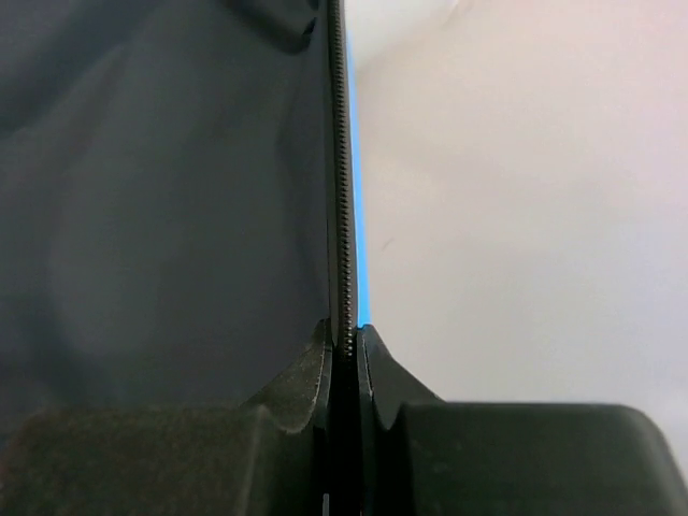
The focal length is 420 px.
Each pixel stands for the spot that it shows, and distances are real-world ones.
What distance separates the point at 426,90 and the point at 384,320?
29.8 cm

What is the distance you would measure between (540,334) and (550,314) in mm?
22

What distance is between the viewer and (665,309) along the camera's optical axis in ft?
1.083

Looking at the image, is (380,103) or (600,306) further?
(380,103)

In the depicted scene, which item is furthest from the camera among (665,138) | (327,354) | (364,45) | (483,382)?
(364,45)

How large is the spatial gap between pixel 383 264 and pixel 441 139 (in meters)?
0.172

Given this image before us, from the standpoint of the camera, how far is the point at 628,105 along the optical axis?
14.27 inches

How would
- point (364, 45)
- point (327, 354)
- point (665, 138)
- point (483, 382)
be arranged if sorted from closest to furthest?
point (327, 354) → point (665, 138) → point (483, 382) → point (364, 45)

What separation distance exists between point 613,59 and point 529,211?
0.150 meters

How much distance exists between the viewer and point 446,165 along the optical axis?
0.502 metres

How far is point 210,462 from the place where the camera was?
34 millimetres

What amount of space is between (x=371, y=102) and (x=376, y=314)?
0.998 ft

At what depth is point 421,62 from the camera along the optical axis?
545mm

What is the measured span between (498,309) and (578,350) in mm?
85

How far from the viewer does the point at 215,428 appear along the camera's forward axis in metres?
0.035

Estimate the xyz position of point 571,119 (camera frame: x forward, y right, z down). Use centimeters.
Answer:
(39.7, 20.8, -13.6)

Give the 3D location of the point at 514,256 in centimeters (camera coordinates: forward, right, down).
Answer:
(42.4, 16.3, -0.7)

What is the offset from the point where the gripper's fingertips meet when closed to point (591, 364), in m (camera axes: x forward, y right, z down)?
(0.211, 0.209, 0.066)

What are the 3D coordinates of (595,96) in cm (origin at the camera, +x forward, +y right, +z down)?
(38.3, 22.3, -15.3)

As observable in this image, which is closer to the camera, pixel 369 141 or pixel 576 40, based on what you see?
pixel 576 40

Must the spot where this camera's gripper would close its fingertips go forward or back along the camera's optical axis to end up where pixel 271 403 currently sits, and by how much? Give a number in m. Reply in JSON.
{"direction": "back", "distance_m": 0.075}

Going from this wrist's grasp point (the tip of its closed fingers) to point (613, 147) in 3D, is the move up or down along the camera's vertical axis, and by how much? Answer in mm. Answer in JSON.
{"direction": "up", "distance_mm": 123}

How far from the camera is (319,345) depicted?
11.3 centimetres

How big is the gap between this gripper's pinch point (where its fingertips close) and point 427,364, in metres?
0.357

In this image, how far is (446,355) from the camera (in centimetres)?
46.6

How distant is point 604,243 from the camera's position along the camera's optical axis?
1.196 feet

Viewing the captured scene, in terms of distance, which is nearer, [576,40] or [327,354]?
[327,354]
